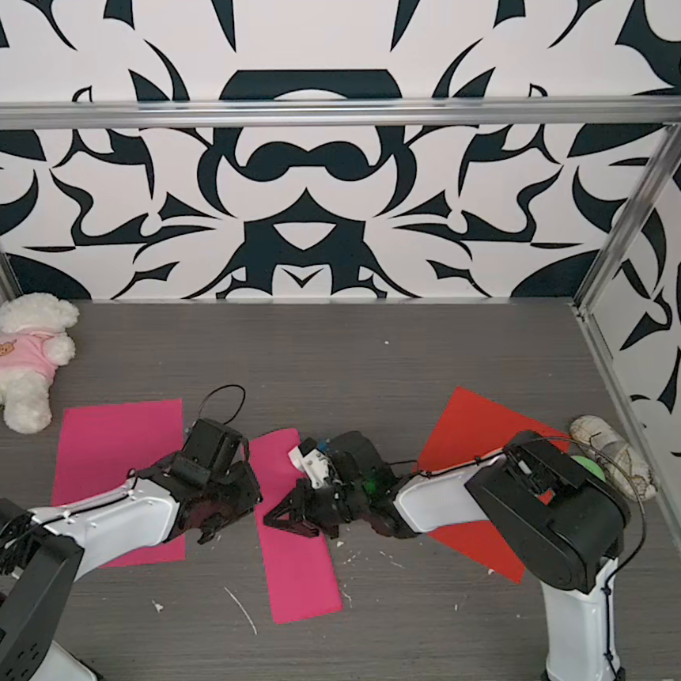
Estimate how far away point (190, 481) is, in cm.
72.0
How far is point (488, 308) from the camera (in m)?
1.257
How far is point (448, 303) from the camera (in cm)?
123.6
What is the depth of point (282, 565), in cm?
88.9
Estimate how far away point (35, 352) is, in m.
1.038
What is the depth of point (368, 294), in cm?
126.1
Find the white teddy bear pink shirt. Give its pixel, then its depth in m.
(14, 374), 1.015 m
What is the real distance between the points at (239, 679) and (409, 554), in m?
0.301
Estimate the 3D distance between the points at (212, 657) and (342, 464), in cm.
31.9
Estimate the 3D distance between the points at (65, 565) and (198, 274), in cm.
83.8
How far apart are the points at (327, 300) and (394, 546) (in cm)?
55.8
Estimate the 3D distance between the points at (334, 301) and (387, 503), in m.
0.617
